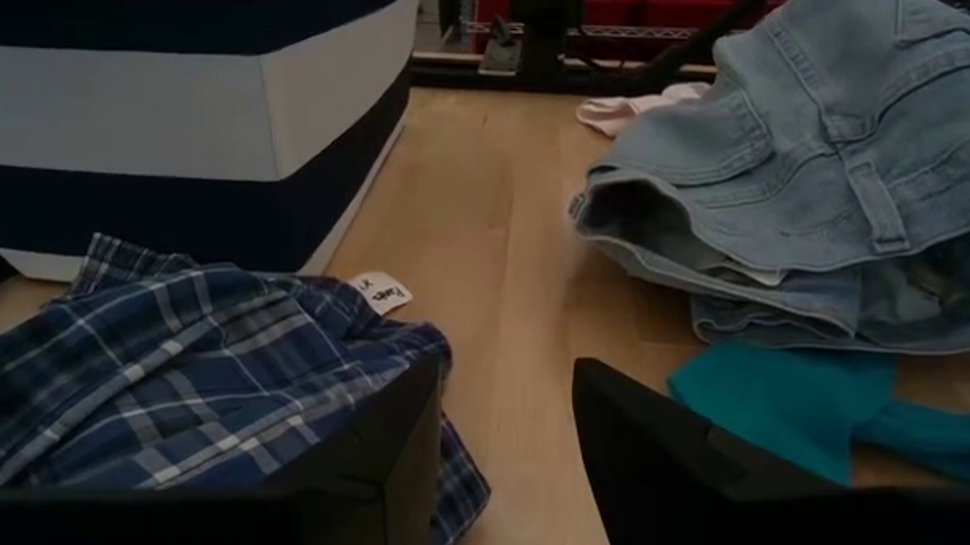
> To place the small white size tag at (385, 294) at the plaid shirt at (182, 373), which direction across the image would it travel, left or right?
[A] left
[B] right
A
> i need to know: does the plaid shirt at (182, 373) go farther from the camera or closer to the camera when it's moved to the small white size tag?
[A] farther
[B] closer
A
